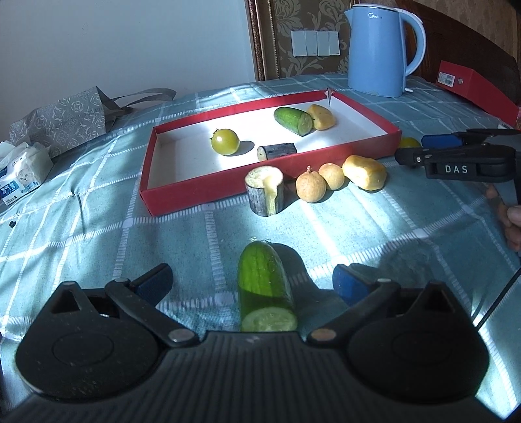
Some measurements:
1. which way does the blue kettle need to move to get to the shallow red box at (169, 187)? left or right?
left
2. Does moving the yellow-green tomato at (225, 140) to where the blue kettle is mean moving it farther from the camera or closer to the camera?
farther
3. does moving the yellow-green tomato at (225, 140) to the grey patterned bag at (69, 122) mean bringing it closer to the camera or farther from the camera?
farther
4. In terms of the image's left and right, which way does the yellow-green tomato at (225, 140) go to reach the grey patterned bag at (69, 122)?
left
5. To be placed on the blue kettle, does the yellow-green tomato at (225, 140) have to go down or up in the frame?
up
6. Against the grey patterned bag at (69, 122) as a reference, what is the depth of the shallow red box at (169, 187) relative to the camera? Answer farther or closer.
closer
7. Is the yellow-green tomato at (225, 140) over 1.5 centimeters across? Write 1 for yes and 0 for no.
1
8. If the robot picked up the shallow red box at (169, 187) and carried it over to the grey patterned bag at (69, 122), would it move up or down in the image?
up
